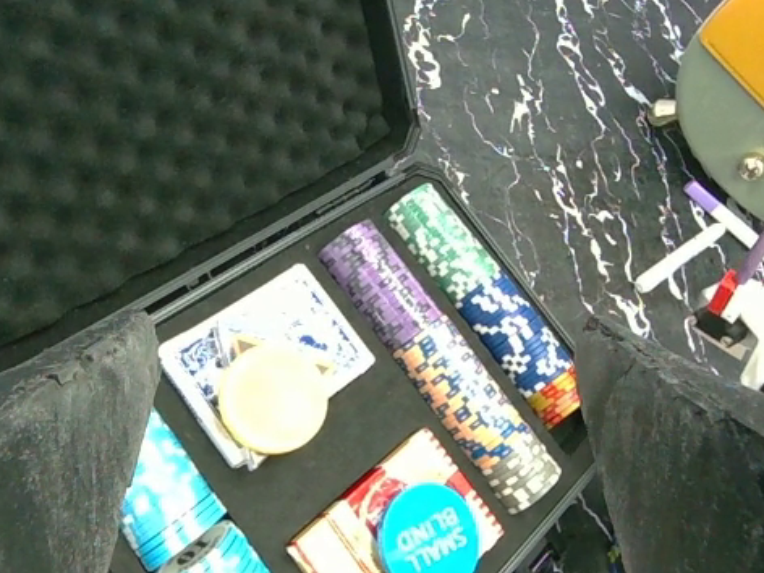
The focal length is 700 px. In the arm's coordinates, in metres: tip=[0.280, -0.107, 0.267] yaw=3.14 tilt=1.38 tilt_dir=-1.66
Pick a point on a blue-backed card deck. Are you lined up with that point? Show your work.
Blue-backed card deck: pixel (285, 311)
Spot straight below the gripper: (200, 473)
Offset right in the picture ≈ 0.035 m
Offset up in the picture ≈ 0.082 m
Picture right, in the arm's axes = (cos(yaw), sin(yaw)) = (cos(3.14), sin(3.14)) = (-1.000, 0.002)
Picture up, in the arm's axes = (-sin(yaw), cos(yaw)) = (-0.002, -1.000)
Move = offset right * picture right + offset up * picture up = 0.035 * (-1.000, 0.002) + 0.082 * (-0.002, -1.000) = (-0.035, -0.082) m
Target = tip + move = (0.280, -0.107) + (-0.035, -0.082) = (0.245, -0.189) m
Distance to move = sqrt((-0.035)^2 + (-0.082)^2) = 0.089 m
Lined up (within 0.02 m)? 0.089 >= 0.02, so no
